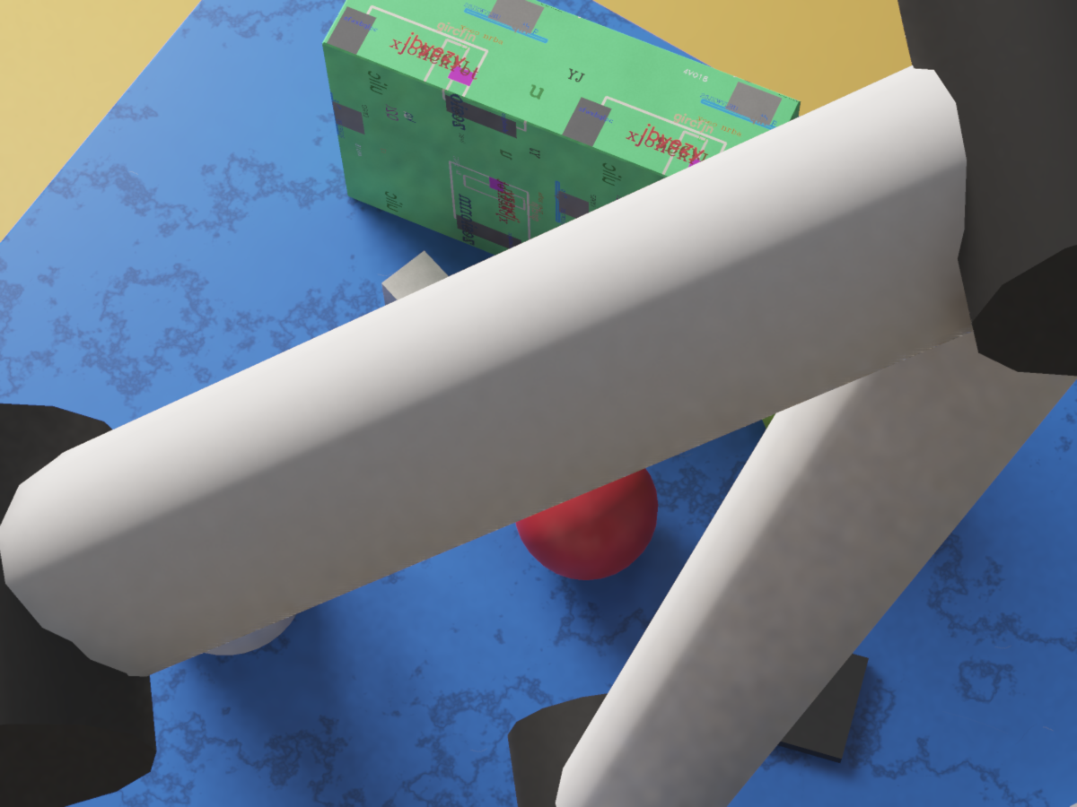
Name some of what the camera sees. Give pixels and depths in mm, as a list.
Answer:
- box (519, 114): 1203 mm

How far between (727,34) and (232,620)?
171.9 cm

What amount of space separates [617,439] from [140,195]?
2.625 ft

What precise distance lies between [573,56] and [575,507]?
0.666ft

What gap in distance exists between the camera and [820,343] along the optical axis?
1.895 ft

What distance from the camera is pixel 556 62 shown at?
3.980ft

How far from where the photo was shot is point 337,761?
1.239 meters

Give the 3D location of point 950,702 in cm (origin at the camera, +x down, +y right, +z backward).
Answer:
(13.8, 19.0, -124.6)

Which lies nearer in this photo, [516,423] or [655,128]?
[516,423]

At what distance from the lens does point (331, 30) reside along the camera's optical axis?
48.09 inches

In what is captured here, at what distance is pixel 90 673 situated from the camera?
0.639 metres

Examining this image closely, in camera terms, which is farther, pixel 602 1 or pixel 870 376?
pixel 602 1

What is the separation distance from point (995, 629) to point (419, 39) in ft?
1.252

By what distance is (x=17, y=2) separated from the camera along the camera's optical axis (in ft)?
7.618

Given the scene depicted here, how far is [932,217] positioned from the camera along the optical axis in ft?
1.842

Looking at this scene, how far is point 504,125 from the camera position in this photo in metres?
1.212

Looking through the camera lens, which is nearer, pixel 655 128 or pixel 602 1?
pixel 655 128

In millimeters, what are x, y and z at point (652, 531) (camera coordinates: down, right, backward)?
(59, 53, -1244)
